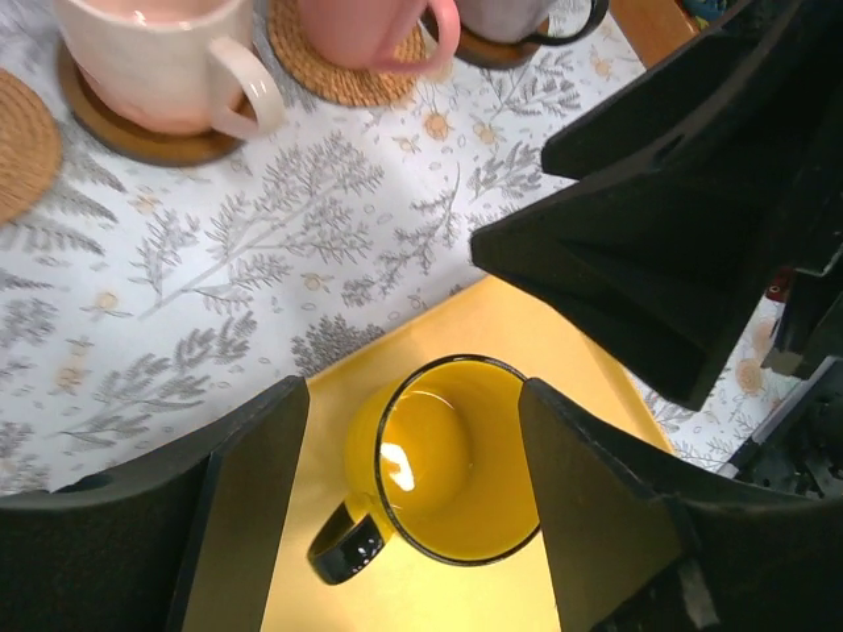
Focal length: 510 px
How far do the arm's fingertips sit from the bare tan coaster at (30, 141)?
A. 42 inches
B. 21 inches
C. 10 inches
C
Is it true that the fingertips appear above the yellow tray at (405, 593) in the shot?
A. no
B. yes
B
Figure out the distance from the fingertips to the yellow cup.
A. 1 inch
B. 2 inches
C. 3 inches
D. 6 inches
D
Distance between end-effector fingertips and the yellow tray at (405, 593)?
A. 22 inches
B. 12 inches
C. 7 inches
C
